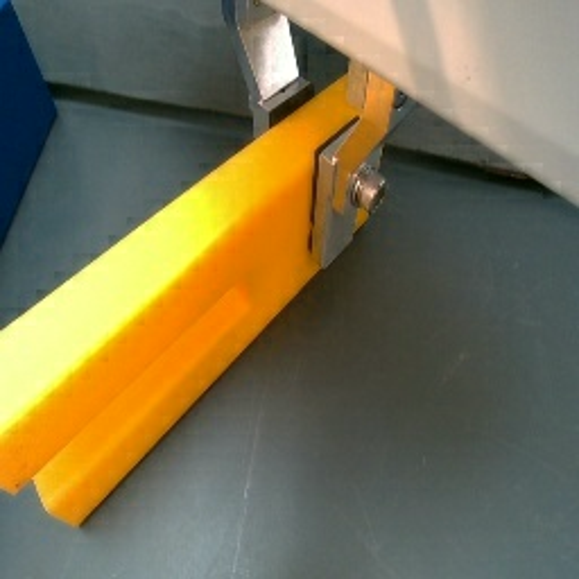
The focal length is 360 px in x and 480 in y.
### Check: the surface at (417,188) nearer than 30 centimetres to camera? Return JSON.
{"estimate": true}

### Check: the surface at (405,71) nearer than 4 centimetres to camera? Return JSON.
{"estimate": false}

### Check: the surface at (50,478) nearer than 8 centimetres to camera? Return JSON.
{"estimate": false}

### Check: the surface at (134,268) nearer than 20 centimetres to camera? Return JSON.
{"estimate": true}

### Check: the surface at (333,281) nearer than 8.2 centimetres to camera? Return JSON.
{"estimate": false}

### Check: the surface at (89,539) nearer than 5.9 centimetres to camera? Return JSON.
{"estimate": false}

